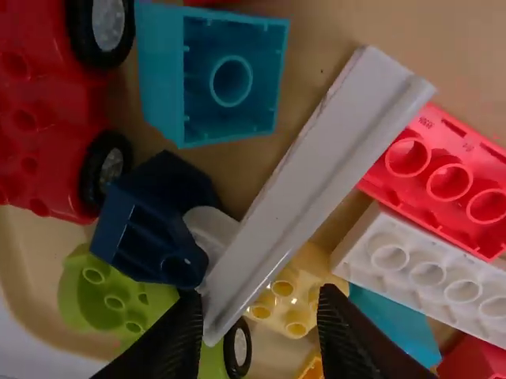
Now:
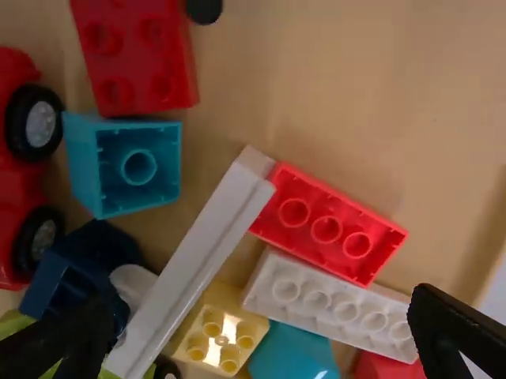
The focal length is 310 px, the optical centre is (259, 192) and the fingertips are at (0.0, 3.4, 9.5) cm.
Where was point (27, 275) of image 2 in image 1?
[94, 209]
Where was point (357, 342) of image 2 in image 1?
[466, 326]
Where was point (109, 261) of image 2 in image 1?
[181, 202]
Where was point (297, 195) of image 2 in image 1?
[416, 133]
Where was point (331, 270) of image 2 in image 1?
[446, 236]
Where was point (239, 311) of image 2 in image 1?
[326, 275]
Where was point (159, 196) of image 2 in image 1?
[250, 125]
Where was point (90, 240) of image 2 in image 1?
[161, 175]
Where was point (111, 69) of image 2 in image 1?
out of view
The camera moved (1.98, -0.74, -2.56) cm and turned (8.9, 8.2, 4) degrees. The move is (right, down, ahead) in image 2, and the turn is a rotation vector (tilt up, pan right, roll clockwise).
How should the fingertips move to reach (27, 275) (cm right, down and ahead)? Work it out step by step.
Same point in image 1: (94, 209)
Lens distortion: small
Corrected for the turn = (94, 209) rotated by (-8.9, -8.2, -4) degrees = (30, 277)
Disparity in x = 30 − 27 = 3 px, too small to triangulate
Estimated depth ≈ 11.7 cm
Right of the camera ≈ -8.9 cm
Down from the camera ≈ 3.2 cm
Offset = (right, down, depth) − fingertips = (-8.9, 3.2, 11.7) − (0.0, 3.4, 9.5) = (-8.9, -0.2, 2.2) cm
Is that point where the fingertips would close? no
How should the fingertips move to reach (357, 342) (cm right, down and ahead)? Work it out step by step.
Same point in image 1: (466, 326)
Lens distortion: small
Corrected for the turn = (466, 326) rotated by (-8.9, -8.2, -4) degrees = (430, 359)
Disparity in x = 430 − 357 = 73 px
Pixels from centre = 430 − 259 = 171 px
Depth = (focal length × move right − pixels from centre × move ahead) ÷ disparity = (310 × 1.98 − 171 × (-2.56)) ÷ 73 = (613.8 − (-437.76)) ÷ 73 = 1051.56 ÷ 73 = 14.4 cm
Right of the camera = (x − centre x) × depth ÷ focal length = (357 − 259) × 14.4 ÷ 310 = 4.6 cm
Down from the camera = (y − centre y) × depth ÷ focal length = (342 − 192) × 14.4 ÷ 310 = 7.0 cm
Offset = (right, down, depth) − fingertips = (4.6, 7.0, 14.4) − (0.0, 3.4, 9.5) = (4.6, 3.6, 4.9) cm
Is that point where the fingertips would close? no
